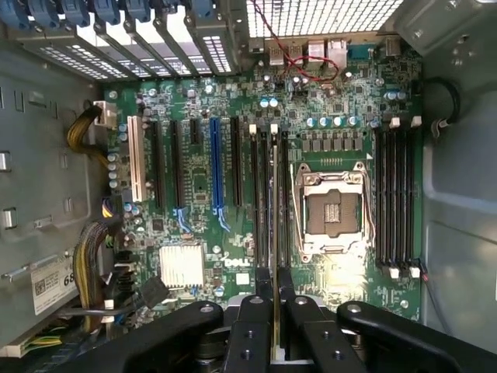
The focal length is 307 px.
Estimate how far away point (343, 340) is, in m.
0.082
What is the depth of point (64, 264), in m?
0.259
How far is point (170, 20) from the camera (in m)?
0.202
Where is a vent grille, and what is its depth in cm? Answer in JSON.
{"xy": [318, 16], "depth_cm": 23.2}
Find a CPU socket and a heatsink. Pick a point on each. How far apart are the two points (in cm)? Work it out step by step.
CPU socket: pixel (331, 210), depth ≈ 31.1 cm
Heatsink: pixel (183, 263), depth ≈ 31.8 cm
Difference across the image ≈ 16.2 cm
Depth difference = 31.8 - 31.1 = 0.7 cm
Distance = √(difference across the image² + depth difference²) = √(16.2² + 0.7²) = 16.2 cm
